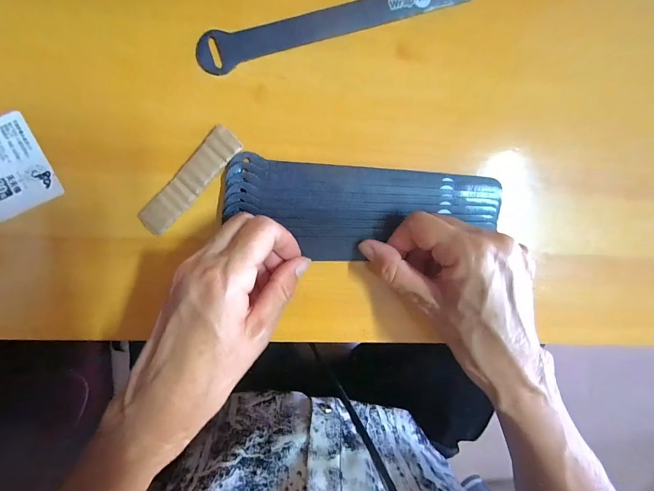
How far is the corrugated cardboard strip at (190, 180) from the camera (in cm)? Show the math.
Opposite edges: (233, 133), (146, 229)
Real size ≈ 9.0 cm
Size in the image = √((233 − 146)² + (229 − 133)²) = 130 px
Focal length ≈ 310 px
Distance = focal length × real size ÷ size in the image = 310 × 9.0 ÷ 130 = 21.5 cm
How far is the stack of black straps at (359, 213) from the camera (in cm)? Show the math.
Opposite edges: (222, 199), (495, 229)
Real size ≈ 20.3 cm
Size in the image = √((495 − 222)² + (229 − 199)²) = 275 px
Distance = focal length × real size ÷ size in the image = 310 × 20.3 ÷ 275 = 22.9 cm
